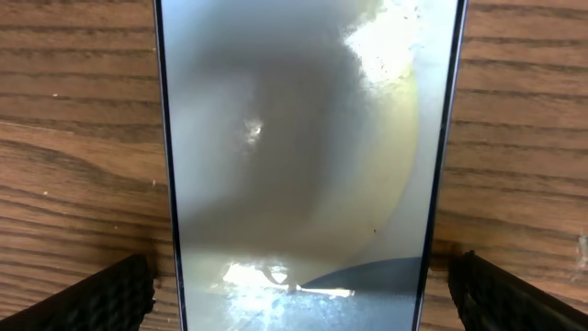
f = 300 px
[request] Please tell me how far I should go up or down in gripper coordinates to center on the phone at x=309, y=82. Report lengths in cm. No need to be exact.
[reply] The gripper should go 6 centimetres up.
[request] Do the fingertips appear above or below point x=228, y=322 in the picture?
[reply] In the picture, the fingertips are above point x=228, y=322.
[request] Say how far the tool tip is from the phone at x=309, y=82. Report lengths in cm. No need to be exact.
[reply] It measures 6 centimetres.
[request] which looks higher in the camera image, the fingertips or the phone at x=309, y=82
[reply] In the camera image, the phone at x=309, y=82 appears higher than the fingertips.
